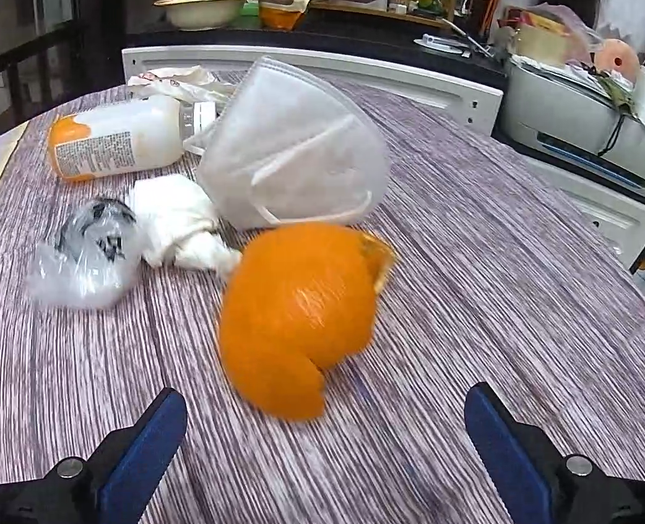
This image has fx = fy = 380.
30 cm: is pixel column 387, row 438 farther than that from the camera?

No.

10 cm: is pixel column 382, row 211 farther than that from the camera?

Yes.

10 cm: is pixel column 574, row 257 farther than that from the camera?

Yes.

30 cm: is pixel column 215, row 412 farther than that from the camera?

No.

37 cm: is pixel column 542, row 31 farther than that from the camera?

Yes.

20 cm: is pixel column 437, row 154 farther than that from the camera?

Yes.

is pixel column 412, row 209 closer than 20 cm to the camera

No.

